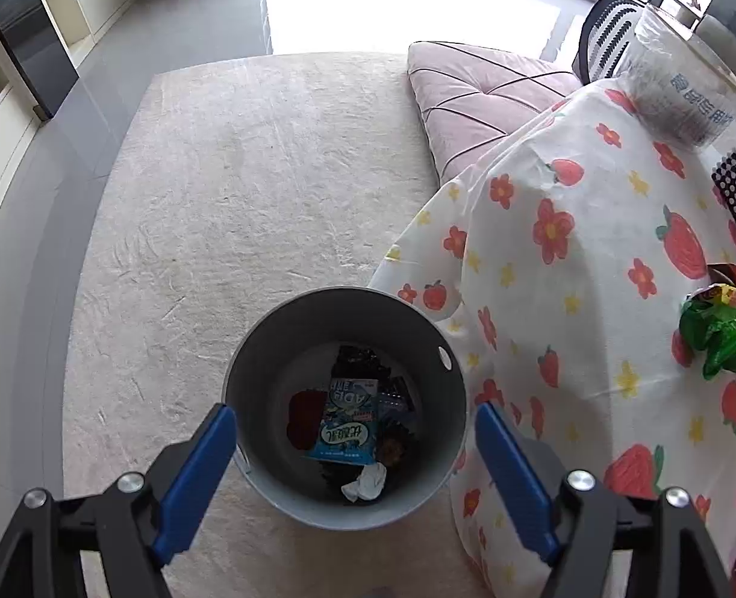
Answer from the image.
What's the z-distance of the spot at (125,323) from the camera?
0.596 metres from the camera.
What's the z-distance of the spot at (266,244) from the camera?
0.674 metres from the camera.
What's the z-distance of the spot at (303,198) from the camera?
0.716 metres from the camera.
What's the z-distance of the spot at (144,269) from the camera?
0.638 metres from the camera.
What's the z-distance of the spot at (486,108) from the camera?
0.727 metres from the camera.
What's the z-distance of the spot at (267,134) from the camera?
0.780 metres from the camera.
